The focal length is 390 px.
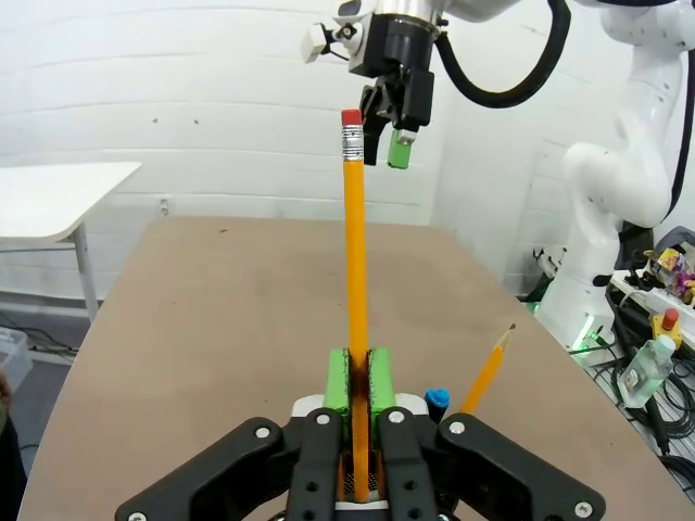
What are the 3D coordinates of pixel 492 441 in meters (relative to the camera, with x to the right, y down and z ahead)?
(0.037, 0.044, 0.088)

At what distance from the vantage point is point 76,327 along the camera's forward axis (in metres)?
1.487

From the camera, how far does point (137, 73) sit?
1.313 metres

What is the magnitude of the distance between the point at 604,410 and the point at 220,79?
1.608 meters

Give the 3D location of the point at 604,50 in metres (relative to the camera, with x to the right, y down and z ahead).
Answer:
(1.455, -1.218, 1.637)

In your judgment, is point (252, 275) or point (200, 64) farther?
point (200, 64)

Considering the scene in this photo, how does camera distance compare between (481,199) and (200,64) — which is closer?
(200,64)

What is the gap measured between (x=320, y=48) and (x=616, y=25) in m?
0.585

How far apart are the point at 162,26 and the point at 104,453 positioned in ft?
5.218

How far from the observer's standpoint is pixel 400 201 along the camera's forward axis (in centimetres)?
175.2

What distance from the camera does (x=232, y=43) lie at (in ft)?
4.441

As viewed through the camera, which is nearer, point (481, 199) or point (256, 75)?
point (256, 75)

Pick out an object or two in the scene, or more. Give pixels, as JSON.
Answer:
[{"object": "blue pen cap", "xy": [437, 398]}]

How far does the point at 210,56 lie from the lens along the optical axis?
1359 mm

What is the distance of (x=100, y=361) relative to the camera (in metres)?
0.333

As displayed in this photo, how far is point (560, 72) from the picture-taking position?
5.425 ft

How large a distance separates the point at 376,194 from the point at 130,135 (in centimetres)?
111.0

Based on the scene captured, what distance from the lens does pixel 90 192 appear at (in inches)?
31.58
